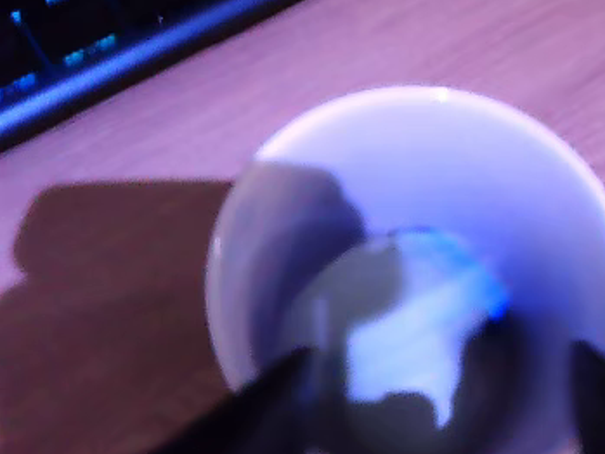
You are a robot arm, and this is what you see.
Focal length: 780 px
the coffee capsule near (413, 345) or the spot at (392, 21) nearer to camera the coffee capsule near (413, 345)
What is the true 3D distance from the spot at (411, 383) to the coffee capsule near (413, 345)? about 0.011m
Along the optical axis, what's the offset from the spot at (373, 265) to the spot at (442, 19)? about 0.041m
Find the distance between the spot at (163, 215) and the camera. about 0.251m
Could you estimate how far the spot at (82, 146) is from the camera? about 0.260m
